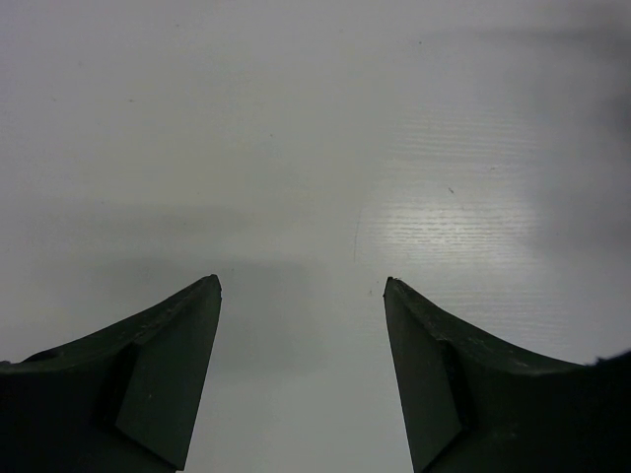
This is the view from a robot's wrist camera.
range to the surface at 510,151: 0.277 m
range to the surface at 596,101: 0.276 m
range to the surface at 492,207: 0.277 m
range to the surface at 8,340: 0.280 m
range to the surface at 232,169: 0.278 m
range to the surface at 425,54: 0.277 m
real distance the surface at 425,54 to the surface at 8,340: 0.368 m
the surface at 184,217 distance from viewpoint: 0.279 m
